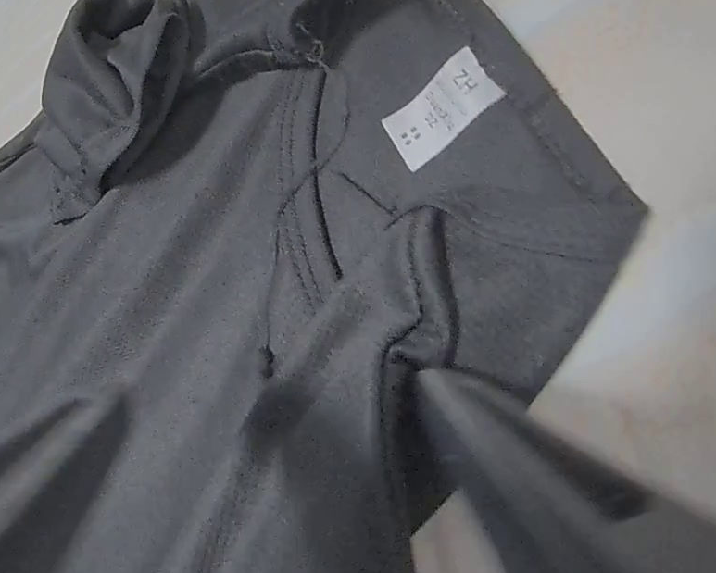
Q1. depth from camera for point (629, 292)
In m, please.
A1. 0.093 metres.

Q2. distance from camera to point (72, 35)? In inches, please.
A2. 5.8 inches.

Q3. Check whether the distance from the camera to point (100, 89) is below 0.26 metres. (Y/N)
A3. Y.

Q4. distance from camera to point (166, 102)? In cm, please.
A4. 15.5 centimetres.

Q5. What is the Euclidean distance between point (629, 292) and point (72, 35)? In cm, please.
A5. 19.8 centimetres.

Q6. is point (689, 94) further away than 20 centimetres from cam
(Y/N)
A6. N.

